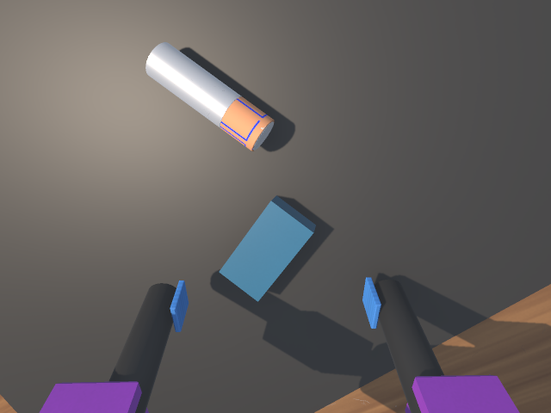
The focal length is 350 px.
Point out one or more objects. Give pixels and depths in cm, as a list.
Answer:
- block (268, 248): 13.6 cm
- battery (208, 95): 12.4 cm

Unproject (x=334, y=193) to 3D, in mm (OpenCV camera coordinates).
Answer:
(23, -5, 137)

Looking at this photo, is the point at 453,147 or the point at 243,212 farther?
the point at 243,212

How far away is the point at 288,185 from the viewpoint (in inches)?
5.50

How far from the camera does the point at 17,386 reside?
19.8 cm

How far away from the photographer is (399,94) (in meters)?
0.124

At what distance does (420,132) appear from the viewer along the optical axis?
0.126 m

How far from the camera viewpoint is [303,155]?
136mm

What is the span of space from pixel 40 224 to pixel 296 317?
0.132 metres

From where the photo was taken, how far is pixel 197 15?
0.433ft

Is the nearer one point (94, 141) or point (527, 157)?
point (527, 157)

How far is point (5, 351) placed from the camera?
19.4cm

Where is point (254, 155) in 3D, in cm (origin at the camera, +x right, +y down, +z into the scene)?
(-0.9, -2.1, 14.0)

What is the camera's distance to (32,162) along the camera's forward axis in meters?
0.162

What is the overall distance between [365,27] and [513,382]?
5.92 inches

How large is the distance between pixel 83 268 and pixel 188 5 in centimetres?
12.9

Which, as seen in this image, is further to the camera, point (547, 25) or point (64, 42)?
point (64, 42)

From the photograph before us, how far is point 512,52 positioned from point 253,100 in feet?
0.295
